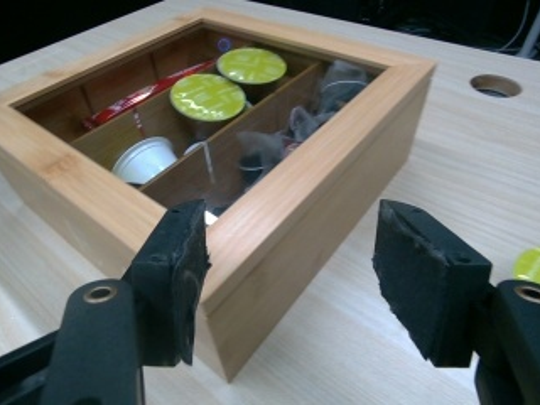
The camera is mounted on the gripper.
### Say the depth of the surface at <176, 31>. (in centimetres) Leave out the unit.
32.3

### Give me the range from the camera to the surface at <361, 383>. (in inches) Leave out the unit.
7.5

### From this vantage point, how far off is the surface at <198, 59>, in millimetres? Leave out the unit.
361

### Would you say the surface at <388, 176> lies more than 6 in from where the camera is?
yes

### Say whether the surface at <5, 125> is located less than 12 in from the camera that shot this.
yes

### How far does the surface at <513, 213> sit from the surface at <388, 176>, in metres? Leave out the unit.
0.091

